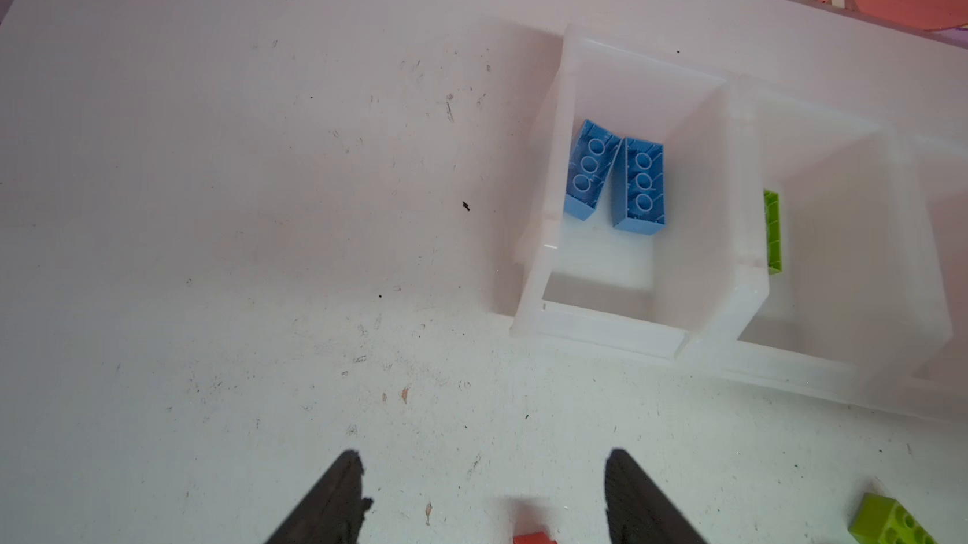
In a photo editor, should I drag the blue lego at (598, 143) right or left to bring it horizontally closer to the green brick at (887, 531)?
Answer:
Right
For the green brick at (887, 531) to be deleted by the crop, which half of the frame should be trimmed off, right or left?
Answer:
Right
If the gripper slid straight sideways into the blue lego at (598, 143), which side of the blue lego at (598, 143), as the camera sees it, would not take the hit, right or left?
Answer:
Right
